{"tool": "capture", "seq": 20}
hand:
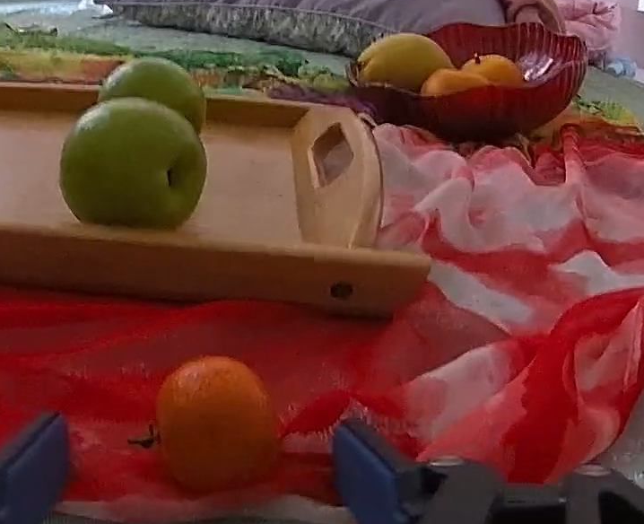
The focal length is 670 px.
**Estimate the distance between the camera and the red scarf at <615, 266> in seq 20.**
31.0 cm

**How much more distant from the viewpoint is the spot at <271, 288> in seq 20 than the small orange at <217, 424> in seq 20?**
8.7 cm

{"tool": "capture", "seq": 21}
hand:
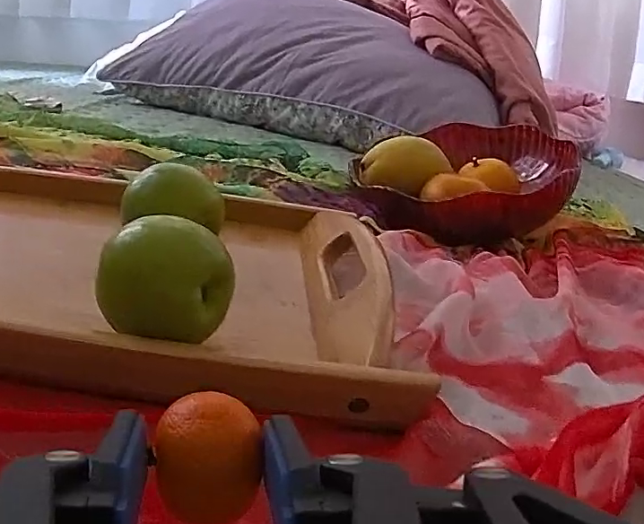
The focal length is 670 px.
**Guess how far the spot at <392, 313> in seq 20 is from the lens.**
23.9 cm

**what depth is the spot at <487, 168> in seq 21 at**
60.0 cm

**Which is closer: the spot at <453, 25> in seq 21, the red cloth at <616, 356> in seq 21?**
The red cloth at <616, 356> in seq 21

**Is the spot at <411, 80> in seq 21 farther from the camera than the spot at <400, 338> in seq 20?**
Yes

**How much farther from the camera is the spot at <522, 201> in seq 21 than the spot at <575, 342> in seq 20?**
32.3 cm

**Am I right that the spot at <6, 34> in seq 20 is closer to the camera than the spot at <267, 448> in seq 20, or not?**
No

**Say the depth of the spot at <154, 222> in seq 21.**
26.3 cm

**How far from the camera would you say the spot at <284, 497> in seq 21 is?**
9.8 cm

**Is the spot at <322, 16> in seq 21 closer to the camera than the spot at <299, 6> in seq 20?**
No

